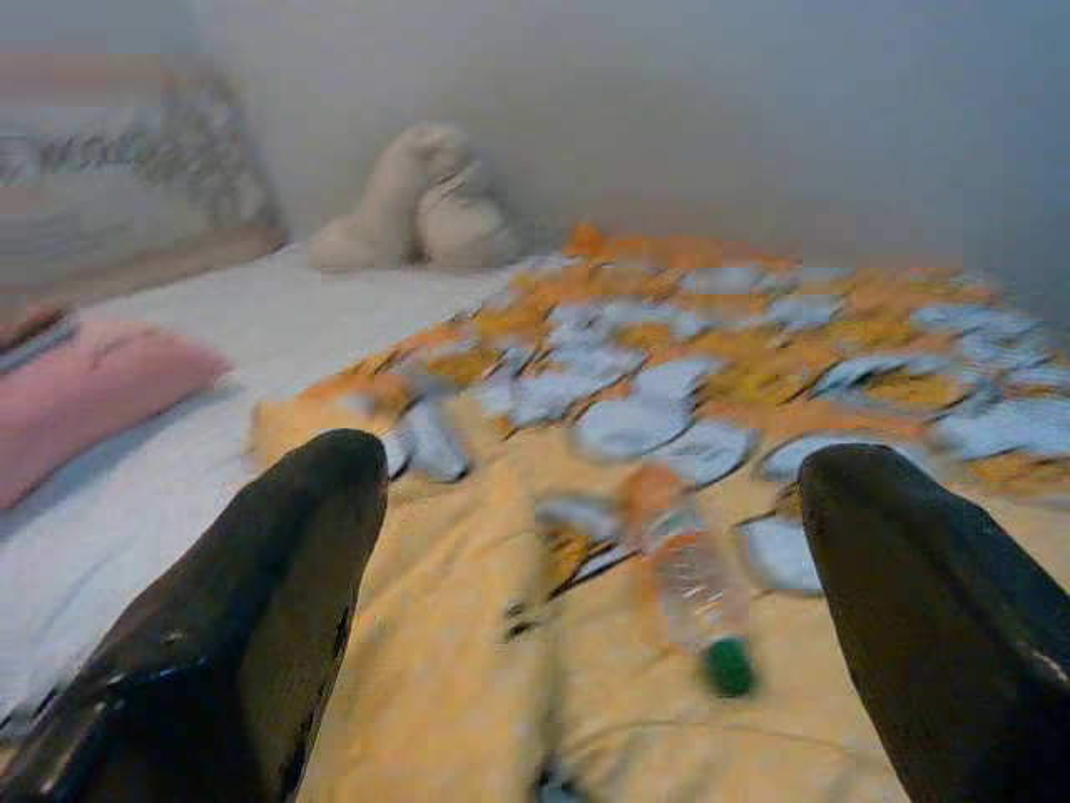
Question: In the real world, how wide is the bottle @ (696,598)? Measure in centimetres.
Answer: 5.5 cm

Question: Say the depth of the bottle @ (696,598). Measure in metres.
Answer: 0.431 m

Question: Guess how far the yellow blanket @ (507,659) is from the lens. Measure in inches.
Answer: 14.6 in

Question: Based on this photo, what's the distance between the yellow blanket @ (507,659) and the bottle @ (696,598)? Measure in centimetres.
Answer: 13.2 cm

